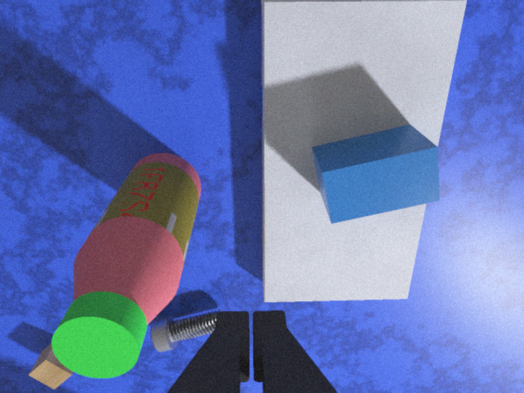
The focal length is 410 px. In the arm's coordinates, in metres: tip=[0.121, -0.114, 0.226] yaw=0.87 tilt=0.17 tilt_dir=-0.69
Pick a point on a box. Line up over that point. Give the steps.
Box: at (336, 98)
Spot straight below the gripper: (249, 146)
Error right in the image ≈ 0.046 m
Error up in the image ≈ 0.035 m
Image right, in the arm's axes = (cos(yaw), sin(yaw)) = (cos(0.87), sin(0.87)) = (0.645, 0.764)
Image up, in the arm's axes = (-sin(yaw), cos(yaw)) = (-0.764, 0.645)
Move = error right * image right + error up * image up = 0.046 * (0.645, 0.764) + 0.035 * (-0.764, 0.645) = (0.003, 0.058) m
Goal = tip + move = (0.121, -0.114) + (0.003, 0.058) = (0.124, -0.056) m
Length of the move = sqrt(0.003^2 + 0.058^2) = 0.058 m
Lined up before the move (within 0.02 m)? 0.058 >= 0.02, so no
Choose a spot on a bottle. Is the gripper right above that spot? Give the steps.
Bottle: at (128, 268)
Spot straight below the gripper: (249, 146)
Error right in the image ≈ -0.048 m
Error up in the image ≈ -0.012 m
Image right, in the arm's axes = (cos(yaw), sin(yaw)) = (cos(0.87), sin(0.87)) = (0.645, 0.764)
Image up, in the arm's axes = (-sin(yaw), cos(yaw)) = (-0.764, 0.645)
Move = error right * image right + error up * image up = -0.048 * (0.645, 0.764) + (-0.012) * (-0.764, 0.645) = (-0.022, -0.044) m
Goal = tip + move = (0.121, -0.114) + (-0.022, -0.044) = (0.099, -0.158) m
Length of the move = sqrt((-0.022)^2 + (-0.044)^2) = 0.049 m
Lined up (within 0.02 m)? 0.049 >= 0.02, so no
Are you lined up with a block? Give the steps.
Block: at (377, 173)
Spot straight below the gripper: (249, 146)
Error right in the image ≈ 0.062 m
Error up in the image ≈ 0.008 m, after correcting for the viewing angle (in raw pixels, the point is below the landing spot)
Image right, in the arm's axes = (cos(yaw), sin(yaw)) = (cos(0.87), sin(0.87)) = (0.645, 0.764)
Image up, in the arm's axes = (-sin(yaw), cos(yaw)) = (-0.764, 0.645)
Move = error right * image right + error up * image up = 0.062 * (0.645, 0.764) + 0.008 * (-0.764, 0.645) = (0.034, 0.053) m
Goal = tip + move = (0.121, -0.114) + (0.034, 0.053) = (0.155, -0.061) m
Length of the move = sqrt(0.034^2 + 0.053^2) = 0.063 m
Lined up (within 0.02 m)? 0.063 >= 0.02, so no
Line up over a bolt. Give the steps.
Bolt: at (180, 329)
Spot straight below the gripper: (249, 146)
Error right in the image ≈ -0.051 m
Error up in the image ≈ -0.136 m
Image right, in the arm's axes = (cos(yaw), sin(yaw)) = (cos(0.87), sin(0.87)) = (0.645, 0.764)
Image up, in the arm's axes = (-sin(yaw), cos(yaw)) = (-0.764, 0.645)
Move = error right * image right + error up * image up = -0.051 * (0.645, 0.764) + (-0.136) * (-0.764, 0.645) = (0.071, -0.127) m
Goal = tip + move = (0.121, -0.114) + (0.071, -0.127) = (0.192, -0.241) m
Length of the move = sqrt(0.071^2 + (-0.127)^2) = 0.145 m
Lined up before the move (within 0.02 m)? 0.145 >= 0.02, so no
